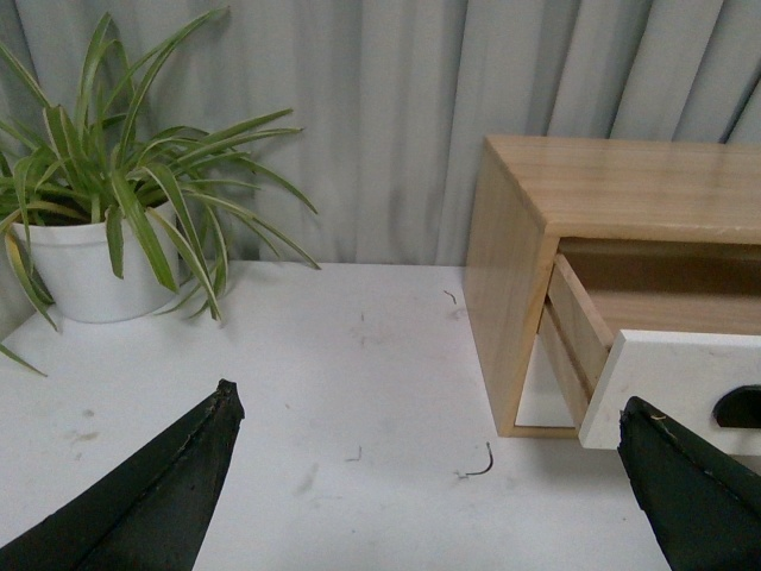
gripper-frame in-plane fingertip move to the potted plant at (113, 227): left: 246 millimeters, down: 91 millimeters
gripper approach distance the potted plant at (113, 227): 315 millimeters
